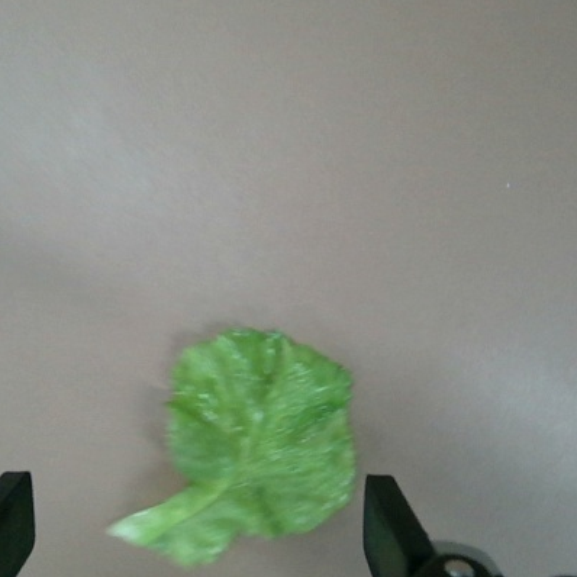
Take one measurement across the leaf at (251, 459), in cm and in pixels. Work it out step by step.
Physical span ≈ 14.5 cm
Edges: (210, 562), (298, 344)
Apparent span = √((298 - 210)² + (562 - 344)²) = 235 px
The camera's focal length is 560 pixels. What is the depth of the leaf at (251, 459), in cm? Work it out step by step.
Distance = focal length · physical span / apparent span = 560 · 14.5 / 235 = 34.6 cm
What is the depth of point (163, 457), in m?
0.348
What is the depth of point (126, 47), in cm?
34.5
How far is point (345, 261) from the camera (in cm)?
34.2
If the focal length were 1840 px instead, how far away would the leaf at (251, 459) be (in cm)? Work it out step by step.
Distance = focal length · physical span / apparent span = 1840 · 14.5 / 235 = 113.5 cm
